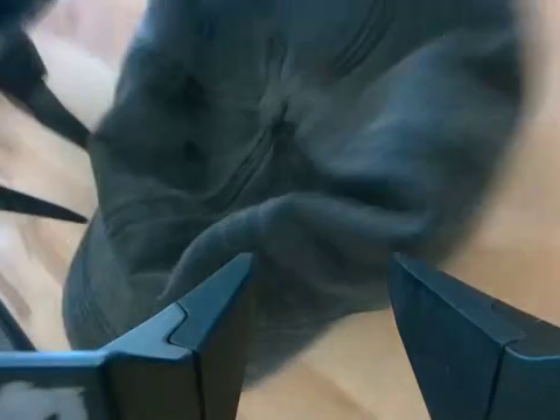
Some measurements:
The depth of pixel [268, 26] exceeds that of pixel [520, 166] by 50 mm.
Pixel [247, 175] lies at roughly 185 mm from the camera.
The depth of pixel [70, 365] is 36 mm.
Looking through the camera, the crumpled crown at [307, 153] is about 167 mm away.
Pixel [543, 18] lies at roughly 128 mm from the camera.
